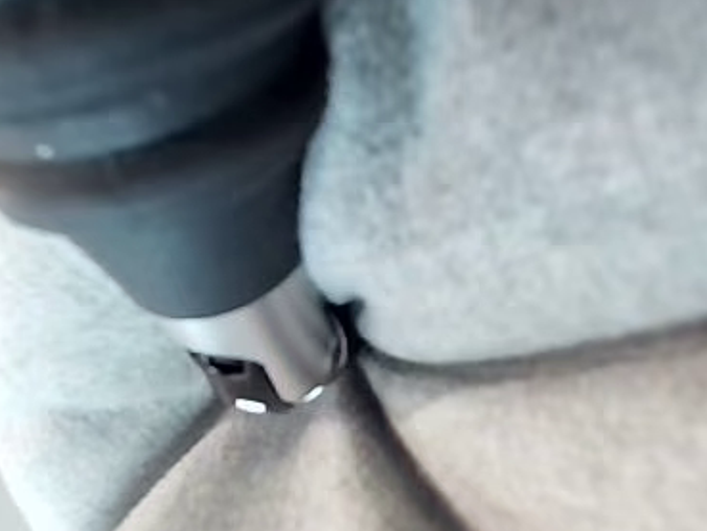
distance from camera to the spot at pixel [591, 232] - 0.062 m.
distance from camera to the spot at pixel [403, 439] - 0.081 m.
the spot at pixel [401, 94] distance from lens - 0.066 m.
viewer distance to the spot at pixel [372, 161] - 0.070 m.
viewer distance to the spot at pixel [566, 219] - 0.062 m.
